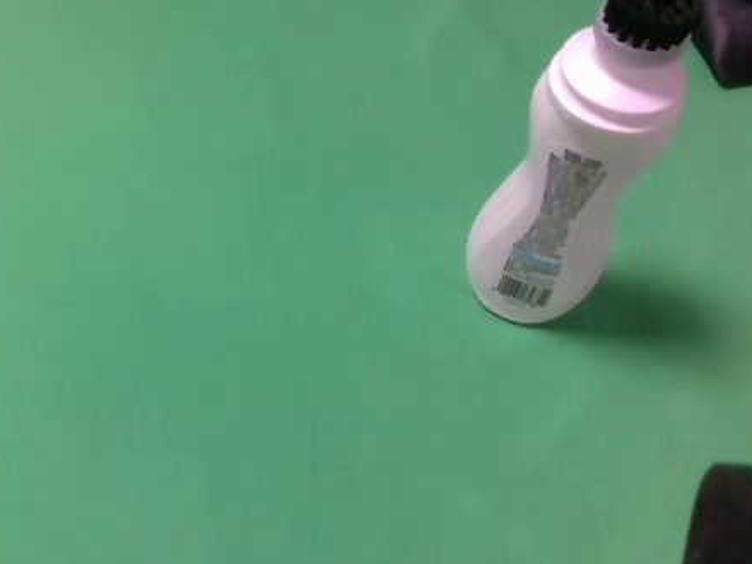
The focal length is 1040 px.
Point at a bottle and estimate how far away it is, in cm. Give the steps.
Pixel: (611, 91)
Endpoints: (530, 118), (638, 172)
Size in pixels = sqrt((638 - 530)^2 + (172 - 118)^2) = 121 px
Real size: about 3.5 cm
Depth = focal length * real size / size in pixels = 1040 * 3.5 / 121 = 30.1 cm
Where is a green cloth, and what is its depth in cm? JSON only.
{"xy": [82, 190], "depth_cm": 40.7}
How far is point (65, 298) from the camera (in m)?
0.384
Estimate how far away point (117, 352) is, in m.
0.373
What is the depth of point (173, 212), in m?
0.403
